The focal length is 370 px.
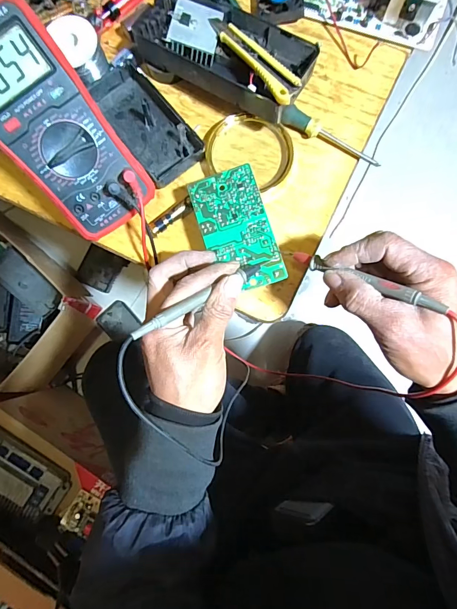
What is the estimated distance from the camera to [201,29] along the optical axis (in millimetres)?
360

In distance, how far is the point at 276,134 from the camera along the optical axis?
15.28 inches

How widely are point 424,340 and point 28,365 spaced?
2.355 ft

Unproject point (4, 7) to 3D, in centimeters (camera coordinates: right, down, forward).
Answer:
(-16.4, -21.7, 27.0)

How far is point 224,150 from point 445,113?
849 mm

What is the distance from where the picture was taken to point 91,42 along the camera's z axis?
0.361 metres

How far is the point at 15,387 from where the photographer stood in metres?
0.733

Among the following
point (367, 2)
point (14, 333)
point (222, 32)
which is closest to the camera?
point (222, 32)

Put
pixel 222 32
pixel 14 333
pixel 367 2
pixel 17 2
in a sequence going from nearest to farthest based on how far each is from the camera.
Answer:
pixel 17 2 → pixel 222 32 → pixel 367 2 → pixel 14 333

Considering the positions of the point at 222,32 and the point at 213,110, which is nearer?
the point at 222,32

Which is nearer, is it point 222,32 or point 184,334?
point 184,334

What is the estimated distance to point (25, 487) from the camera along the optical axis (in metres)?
0.582

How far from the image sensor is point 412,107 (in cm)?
93.8

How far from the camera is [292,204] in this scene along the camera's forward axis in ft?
1.255

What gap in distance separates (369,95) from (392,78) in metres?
0.030

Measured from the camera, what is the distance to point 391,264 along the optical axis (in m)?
0.272

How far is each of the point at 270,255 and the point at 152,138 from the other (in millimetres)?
185

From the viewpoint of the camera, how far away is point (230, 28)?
35.8 cm

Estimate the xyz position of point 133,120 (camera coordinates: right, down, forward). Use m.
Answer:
(-0.102, -0.196, 0.392)

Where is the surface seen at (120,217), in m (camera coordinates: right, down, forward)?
(-0.105, -0.084, 0.358)

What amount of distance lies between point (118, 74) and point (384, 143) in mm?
771

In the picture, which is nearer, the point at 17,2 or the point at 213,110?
the point at 17,2

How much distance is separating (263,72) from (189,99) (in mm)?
98
